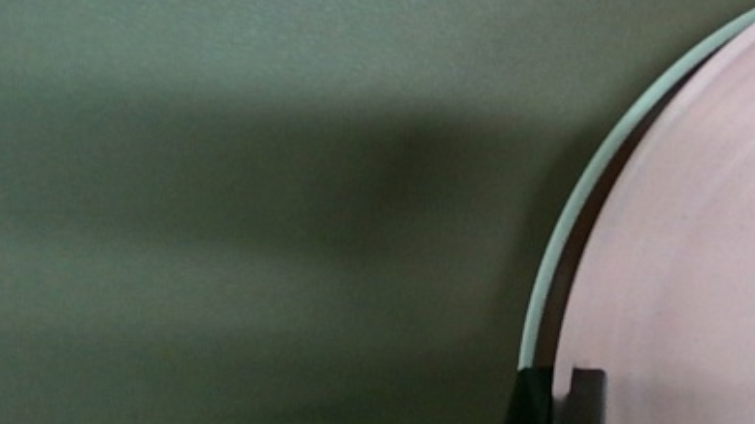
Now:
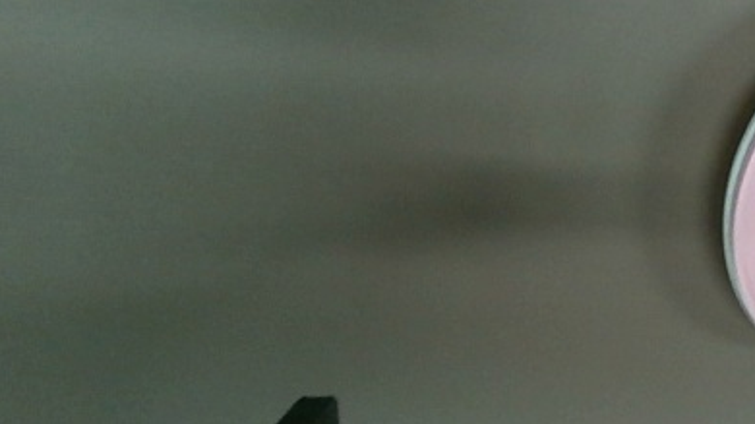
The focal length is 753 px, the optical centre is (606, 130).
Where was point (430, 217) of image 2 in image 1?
out of view
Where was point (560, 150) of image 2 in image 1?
[160, 245]
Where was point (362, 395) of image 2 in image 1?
out of view
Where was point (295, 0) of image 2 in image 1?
out of view
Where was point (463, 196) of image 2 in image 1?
out of view
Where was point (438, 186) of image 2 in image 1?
out of view
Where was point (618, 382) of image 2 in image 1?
out of view
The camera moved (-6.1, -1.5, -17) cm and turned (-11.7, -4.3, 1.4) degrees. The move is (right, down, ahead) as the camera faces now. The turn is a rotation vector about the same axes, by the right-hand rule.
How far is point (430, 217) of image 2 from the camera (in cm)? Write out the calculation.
Match in image 1: out of view, so can't triangulate
Depth by eye: about 33.0 cm
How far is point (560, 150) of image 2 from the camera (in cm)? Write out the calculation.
Match in image 1: (160, 245)
Lens distortion: small
Corrected for the turn = (160, 245) rotated by (11.7, 4.3, -1.4) degrees = (239, 98)
Shift in x = 239 - 560 = -321 px
Pixels from centre = 239 - 606 = -367 px
Depth = (focal length * move right - pixels from centre * move ahead) / shift = (753 * (-6.1) - (-367) * (-17)) / (-321) = (-4593.3 - 6239) / (-321) = -10832.3 / (-321) = 33.7 cm
